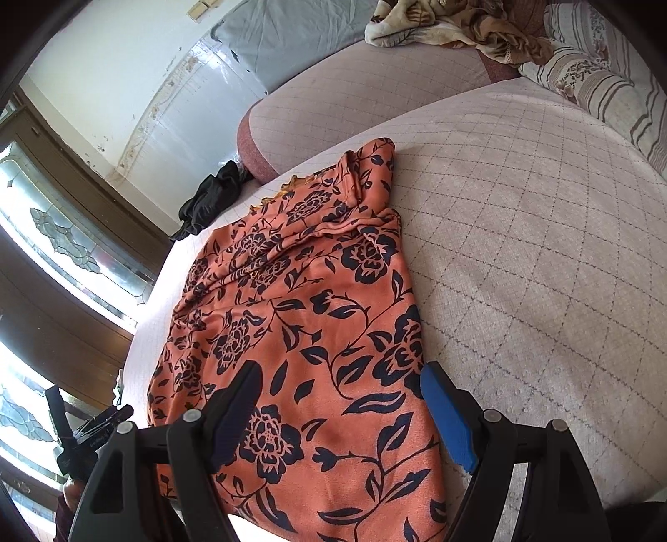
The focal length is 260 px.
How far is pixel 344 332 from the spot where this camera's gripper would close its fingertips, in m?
0.08

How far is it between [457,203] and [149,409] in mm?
512

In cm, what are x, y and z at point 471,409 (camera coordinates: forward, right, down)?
(7.4, 4.7, 4.1)

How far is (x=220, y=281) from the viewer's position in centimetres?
39.1

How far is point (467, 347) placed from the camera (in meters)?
0.15

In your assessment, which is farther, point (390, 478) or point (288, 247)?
point (288, 247)

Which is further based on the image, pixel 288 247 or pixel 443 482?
pixel 288 247

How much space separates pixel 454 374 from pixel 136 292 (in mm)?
1382

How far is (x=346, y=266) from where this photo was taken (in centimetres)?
25.4

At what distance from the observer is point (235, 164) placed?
683 millimetres

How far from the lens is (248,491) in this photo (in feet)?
0.52

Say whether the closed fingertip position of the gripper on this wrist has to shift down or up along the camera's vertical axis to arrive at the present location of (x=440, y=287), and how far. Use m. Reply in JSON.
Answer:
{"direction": "up", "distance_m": 0.041}

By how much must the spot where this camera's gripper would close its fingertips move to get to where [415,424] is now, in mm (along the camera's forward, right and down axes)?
(7, 46, 43)

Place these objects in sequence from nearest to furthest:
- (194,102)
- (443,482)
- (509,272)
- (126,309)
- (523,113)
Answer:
(443,482) < (509,272) < (523,113) < (194,102) < (126,309)

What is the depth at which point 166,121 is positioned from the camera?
2.391 feet

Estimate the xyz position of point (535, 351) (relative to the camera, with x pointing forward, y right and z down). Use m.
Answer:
(0.119, 0.120, 0.035)

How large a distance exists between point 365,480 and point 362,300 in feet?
0.47

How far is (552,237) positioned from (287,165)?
63.7cm

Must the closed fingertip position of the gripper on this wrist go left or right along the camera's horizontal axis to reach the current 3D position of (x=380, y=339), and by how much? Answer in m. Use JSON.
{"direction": "right", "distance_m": 0.030}

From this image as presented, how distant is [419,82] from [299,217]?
422mm

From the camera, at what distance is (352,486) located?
0.13 meters

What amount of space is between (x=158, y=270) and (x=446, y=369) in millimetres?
1422

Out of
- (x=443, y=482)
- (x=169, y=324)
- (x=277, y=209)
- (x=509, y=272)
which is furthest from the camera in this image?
(x=169, y=324)

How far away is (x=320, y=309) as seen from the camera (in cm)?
23.3

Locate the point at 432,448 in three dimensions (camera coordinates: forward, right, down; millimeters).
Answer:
(122, 55, 91)

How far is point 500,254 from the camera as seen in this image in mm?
166

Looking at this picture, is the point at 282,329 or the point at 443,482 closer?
the point at 443,482
